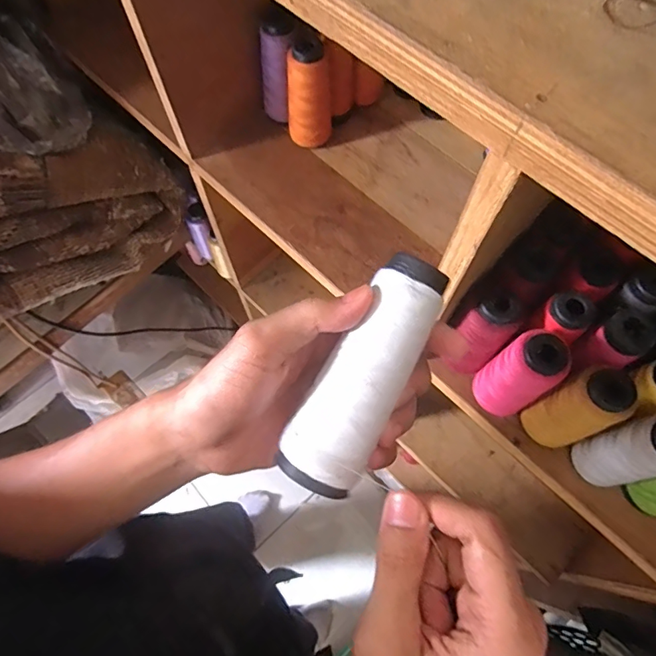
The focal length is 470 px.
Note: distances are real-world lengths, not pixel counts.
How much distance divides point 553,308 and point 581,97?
189 mm

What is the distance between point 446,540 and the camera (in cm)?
20.4

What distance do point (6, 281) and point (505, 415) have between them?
57.1 cm

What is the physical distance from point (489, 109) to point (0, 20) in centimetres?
63.9

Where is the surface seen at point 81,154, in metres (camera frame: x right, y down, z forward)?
(-0.306, -0.215, 0.587)

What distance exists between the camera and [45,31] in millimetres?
635

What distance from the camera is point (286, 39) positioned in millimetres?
461

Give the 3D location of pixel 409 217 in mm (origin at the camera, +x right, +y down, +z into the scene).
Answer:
(87, -118, 505)

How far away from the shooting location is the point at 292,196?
523 millimetres

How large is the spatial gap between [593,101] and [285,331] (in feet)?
0.513

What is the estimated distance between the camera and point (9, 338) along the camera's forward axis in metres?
0.736

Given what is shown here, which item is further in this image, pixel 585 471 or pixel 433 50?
pixel 585 471

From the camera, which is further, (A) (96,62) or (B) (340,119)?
(A) (96,62)

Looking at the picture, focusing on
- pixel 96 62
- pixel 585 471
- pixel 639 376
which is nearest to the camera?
pixel 639 376

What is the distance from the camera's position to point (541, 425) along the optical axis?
39.6cm

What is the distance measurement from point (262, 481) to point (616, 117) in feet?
4.156

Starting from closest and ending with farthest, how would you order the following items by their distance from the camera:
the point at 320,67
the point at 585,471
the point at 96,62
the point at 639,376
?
the point at 639,376 < the point at 585,471 < the point at 320,67 < the point at 96,62

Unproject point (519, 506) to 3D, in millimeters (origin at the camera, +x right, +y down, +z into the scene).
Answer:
(283, 264, 699)

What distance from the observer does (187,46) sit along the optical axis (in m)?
0.449

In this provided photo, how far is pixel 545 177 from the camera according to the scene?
0.199 meters

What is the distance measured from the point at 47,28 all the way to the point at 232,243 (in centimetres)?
36.8

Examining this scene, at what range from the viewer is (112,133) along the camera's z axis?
63.3 centimetres

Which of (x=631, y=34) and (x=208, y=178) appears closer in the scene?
(x=631, y=34)
